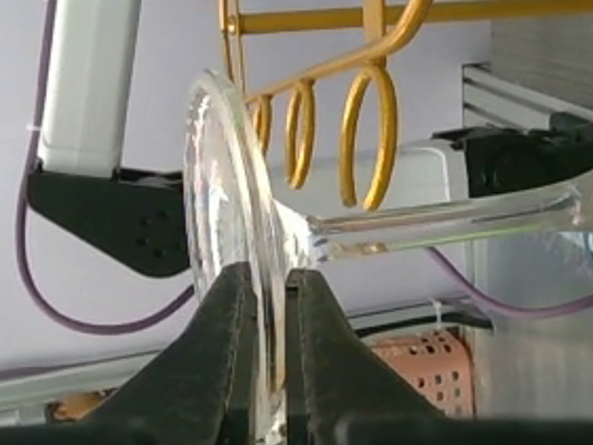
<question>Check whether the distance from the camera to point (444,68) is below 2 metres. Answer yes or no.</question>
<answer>Yes.</answer>
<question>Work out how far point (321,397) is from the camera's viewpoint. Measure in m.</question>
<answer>0.085 metres.</answer>
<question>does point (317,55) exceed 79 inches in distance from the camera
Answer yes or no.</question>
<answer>No.</answer>
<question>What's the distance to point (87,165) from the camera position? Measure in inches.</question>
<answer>22.2 inches.</answer>
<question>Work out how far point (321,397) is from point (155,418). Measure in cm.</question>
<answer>1.7 centimetres.</answer>
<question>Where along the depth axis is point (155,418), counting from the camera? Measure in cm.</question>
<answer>7.9 centimetres.</answer>
